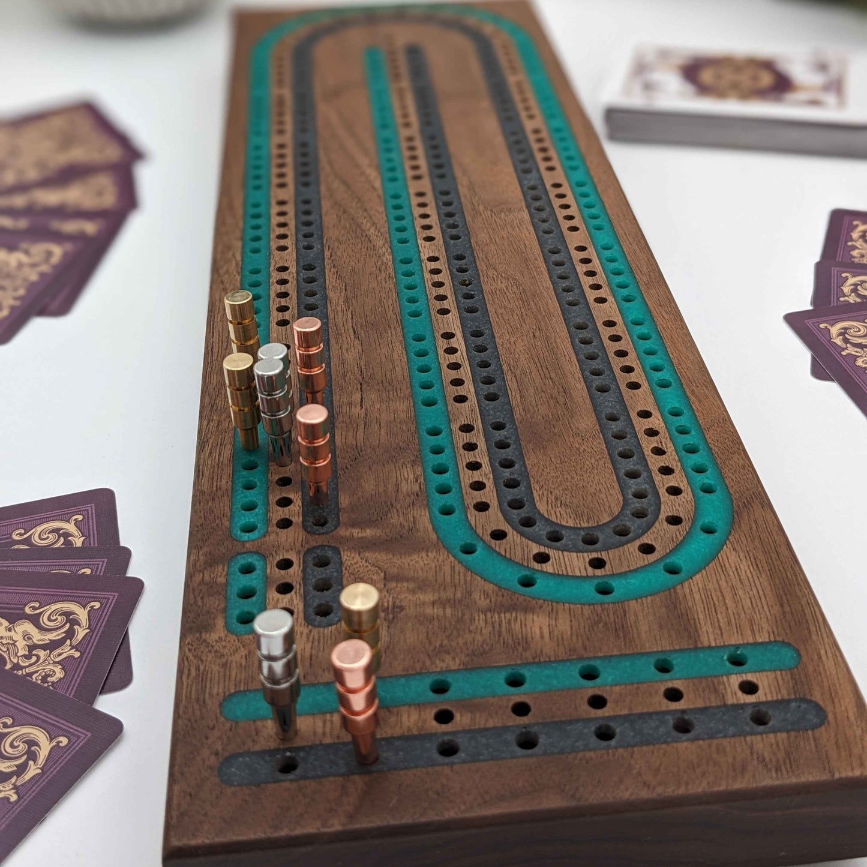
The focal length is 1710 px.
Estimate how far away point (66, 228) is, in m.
0.482
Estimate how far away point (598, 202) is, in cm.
44.4
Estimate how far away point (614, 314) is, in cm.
39.6
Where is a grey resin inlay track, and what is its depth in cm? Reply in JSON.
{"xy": [527, 742], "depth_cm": 29.9}
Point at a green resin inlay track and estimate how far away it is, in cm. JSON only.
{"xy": [419, 326], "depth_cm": 39.4}
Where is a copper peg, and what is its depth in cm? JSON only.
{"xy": [357, 696], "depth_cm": 28.2}
